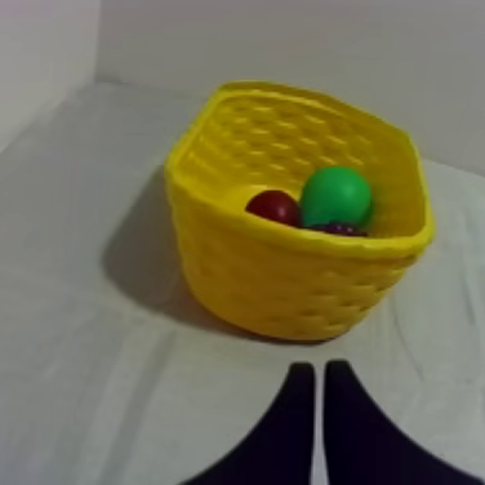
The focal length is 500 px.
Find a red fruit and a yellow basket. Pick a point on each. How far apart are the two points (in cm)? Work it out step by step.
Red fruit: pixel (274, 204), depth ~ 40.8 cm
Yellow basket: pixel (292, 281), depth ~ 29.9 cm
Offset in the image plane ~ 5.8 cm
Depth offset = 40.8 - 29.9 = 10.9 cm
Distance = sqrt(offset in the image plane**2 + depth offset**2) = sqrt(5.8**2 + 10.9**2) = 12.3 cm
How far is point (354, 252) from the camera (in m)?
0.282
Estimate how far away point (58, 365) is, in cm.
28.9
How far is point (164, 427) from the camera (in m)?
0.275
